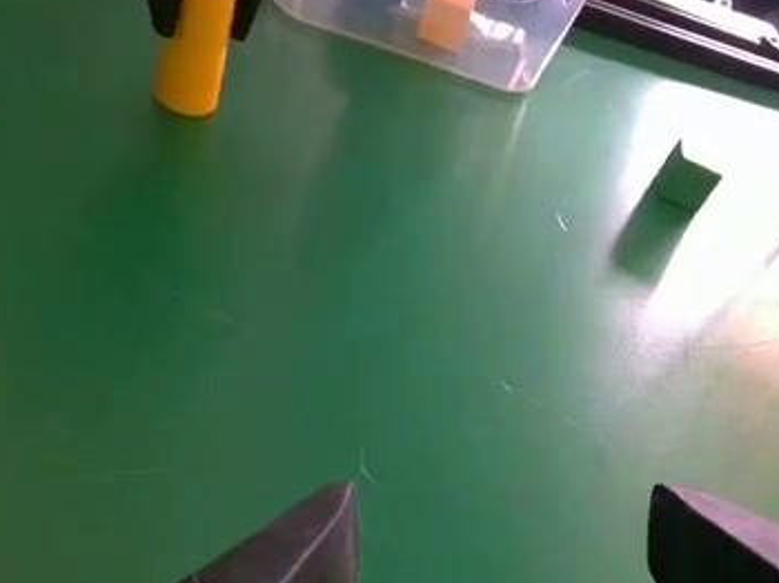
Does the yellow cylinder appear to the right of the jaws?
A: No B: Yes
A
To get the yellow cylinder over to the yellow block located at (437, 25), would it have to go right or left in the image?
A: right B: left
A
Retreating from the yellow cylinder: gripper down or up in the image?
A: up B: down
B
